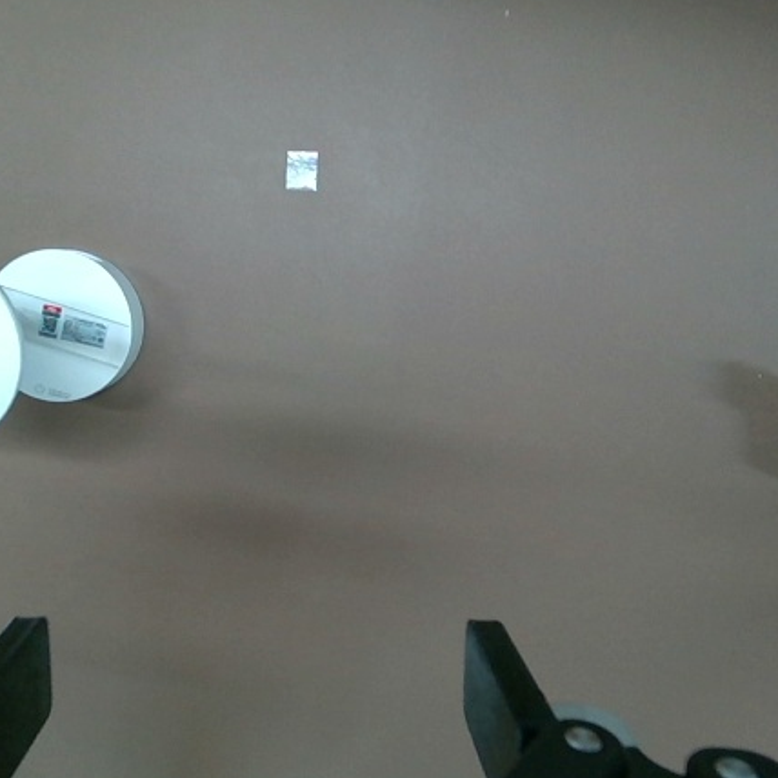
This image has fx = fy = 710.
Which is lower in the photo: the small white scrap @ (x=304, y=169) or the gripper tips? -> In the photo, the gripper tips appear lower than the small white scrap @ (x=304, y=169).
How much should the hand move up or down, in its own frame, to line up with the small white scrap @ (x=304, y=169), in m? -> Go 0.183 m up.
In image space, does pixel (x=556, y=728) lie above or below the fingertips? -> In the picture, pixel (x=556, y=728) is below the fingertips.
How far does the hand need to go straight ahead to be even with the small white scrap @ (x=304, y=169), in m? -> 0.403 m in the pointing direction.
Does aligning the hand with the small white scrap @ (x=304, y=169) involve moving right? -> Yes
